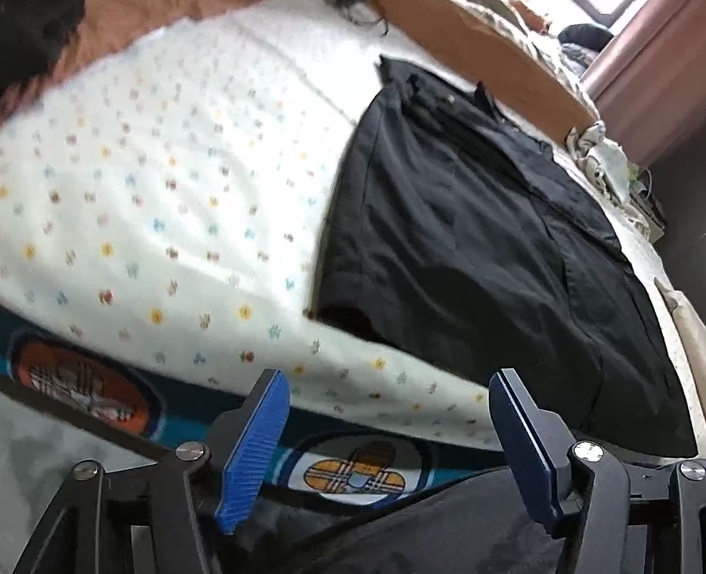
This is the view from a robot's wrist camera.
1. Need to know the nearer one: point 675,325 or point 239,483. Tell me briefly.
Point 239,483.
2. Need to know the nearer one: point 608,211 or point 281,324. Tell me briefly.
Point 281,324.
3. Need to know the nearer one: point 146,357 or point 590,56. Tell me briefly.
Point 146,357.
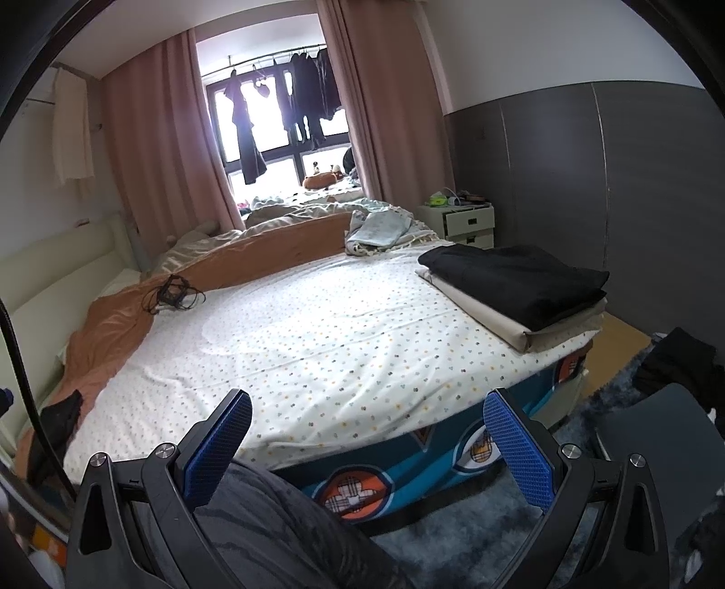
4. Need to know the nearer one: point 366,323 or point 303,453. Tell me briefly.
Point 303,453.
5. Need to know the nearer one: point 199,243 or point 360,445. Tell me briefly.
Point 360,445.
6. Need to know the nearer one: point 518,263 or point 295,123. Tell me briefly.
Point 518,263.
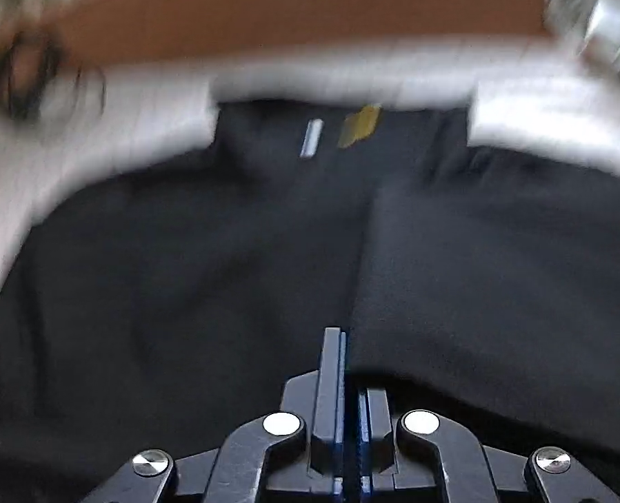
7. Need to know the nearer one: point 372,455 or point 132,346. Tell me briefly.
Point 372,455.
8. Need to know the nearer one: point 385,188 or point 587,61. Tell me briefly.
Point 385,188.
9. Need to know the nearer one: point 125,29 or point 506,216. Tell me briefly.
Point 506,216.
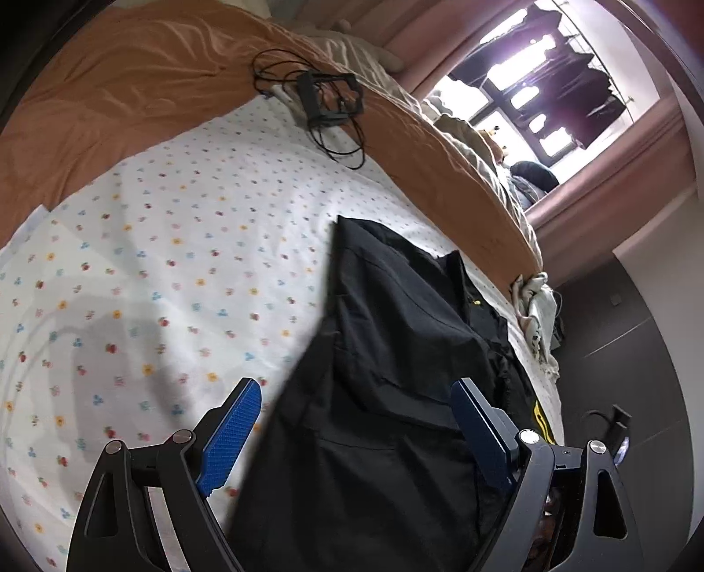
10. Need to know the nearer one: point 179,243 or point 304,126. Tell me briefly.
Point 179,243.
11. Need to know the nearer one: point 462,394 or point 478,501. Tell me briefly.
Point 462,394.
12. Need to know the nearer one: point 428,175 or point 279,501. Tell me briefly.
Point 279,501.
